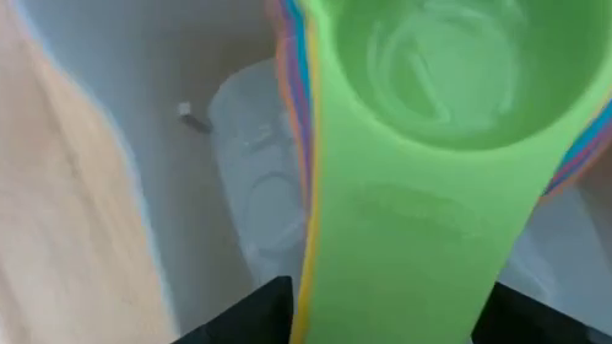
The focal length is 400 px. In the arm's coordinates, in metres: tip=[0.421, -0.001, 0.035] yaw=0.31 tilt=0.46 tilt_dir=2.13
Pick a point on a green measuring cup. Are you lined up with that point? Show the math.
Green measuring cup: at (464, 85)
Where the gripper would land: (378, 291)
Gap right in the picture ≈ 0.019 m
Gap up in the picture ≈ 0.046 m
Picture right, in the arm's axes = (cos(yaw), sin(yaw)) = (cos(0.31), sin(0.31)) = (0.952, 0.305)
Picture up, in the arm's axes = (-sin(yaw), cos(yaw)) = (-0.305, 0.952)
Move = gap right × picture right + gap up × picture up = 0.019 × (0.952, 0.305) + 0.046 × (-0.305, 0.952) = (0.004, 0.050) m
Goal = tip + move = (0.421, -0.001) + (0.004, 0.050) = (0.425, 0.049) m
Distance to move = √(0.004² + 0.050²) = 0.050 m
Lined up (within 0.02 m)? 0.050 ≥ 0.02, so no
